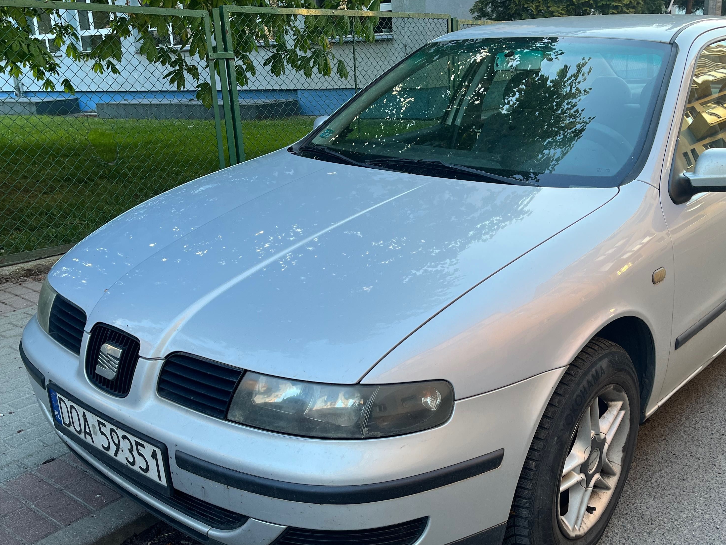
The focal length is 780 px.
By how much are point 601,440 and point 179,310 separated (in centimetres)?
139

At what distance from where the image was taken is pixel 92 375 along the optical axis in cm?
237

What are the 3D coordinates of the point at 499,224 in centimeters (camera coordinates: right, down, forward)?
(43, -15, 242)

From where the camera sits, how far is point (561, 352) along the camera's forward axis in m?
2.18

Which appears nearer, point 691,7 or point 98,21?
point 98,21

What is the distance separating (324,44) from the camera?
692cm

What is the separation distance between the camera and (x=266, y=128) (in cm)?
705

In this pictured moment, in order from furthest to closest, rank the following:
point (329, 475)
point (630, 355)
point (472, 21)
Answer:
point (472, 21)
point (630, 355)
point (329, 475)

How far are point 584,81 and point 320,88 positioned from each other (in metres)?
5.07

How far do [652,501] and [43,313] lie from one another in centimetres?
230

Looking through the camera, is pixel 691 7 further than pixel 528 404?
Yes

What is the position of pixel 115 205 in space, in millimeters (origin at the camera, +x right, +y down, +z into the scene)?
(-2138, -576, 6940)

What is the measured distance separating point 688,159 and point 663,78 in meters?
0.33

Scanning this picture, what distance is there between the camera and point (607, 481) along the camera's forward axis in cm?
259

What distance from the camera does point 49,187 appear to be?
24.9ft

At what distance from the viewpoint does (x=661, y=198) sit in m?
2.62

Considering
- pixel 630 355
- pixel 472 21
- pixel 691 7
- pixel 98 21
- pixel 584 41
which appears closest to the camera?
pixel 630 355

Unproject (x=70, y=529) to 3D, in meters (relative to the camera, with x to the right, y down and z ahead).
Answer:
(-1.00, 0.88, 2.73)

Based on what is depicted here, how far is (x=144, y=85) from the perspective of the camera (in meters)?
7.67

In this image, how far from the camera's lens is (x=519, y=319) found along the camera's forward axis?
2.09 meters

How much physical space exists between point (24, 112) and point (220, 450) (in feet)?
21.0

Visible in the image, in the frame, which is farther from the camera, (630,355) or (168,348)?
(630,355)

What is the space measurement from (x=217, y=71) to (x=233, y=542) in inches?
189
